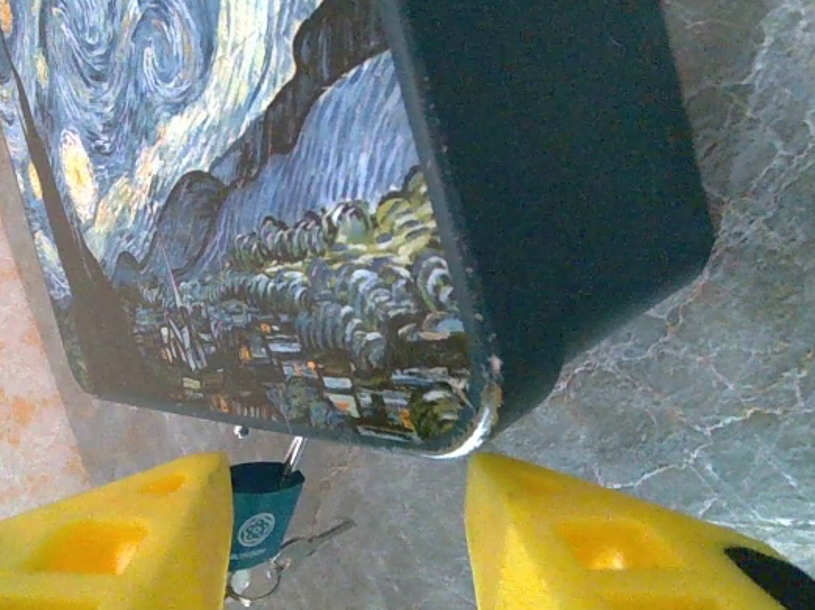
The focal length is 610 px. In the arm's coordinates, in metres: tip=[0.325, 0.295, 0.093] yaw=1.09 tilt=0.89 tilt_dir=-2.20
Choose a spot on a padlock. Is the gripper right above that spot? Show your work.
Padlock: at (261, 515)
Where the gripper would land: (601, 338)
Error right in the picture ≈ -0.049 m
Error up in the picture ≈ -0.048 m
Picture right, in the arm's axes = (cos(yaw), sin(yaw)) = (cos(1.09), sin(1.09)) = (0.462, 0.887)
Picture up, in the arm's axes = (-sin(yaw), cos(yaw)) = (-0.887, 0.462)
Move = error right × picture right + error up × picture up = -0.049 × (0.462, 0.887) + (-0.048) × (-0.887, 0.462) = (0.020, -0.066) m
Goal = tip + move = (0.325, 0.295) + (0.020, -0.066) = (0.345, 0.229) m
Distance to move = √(0.020² + (-0.066)²) = 0.069 m
Lined up (within 0.02 m)? 0.069 ≥ 0.02, so no
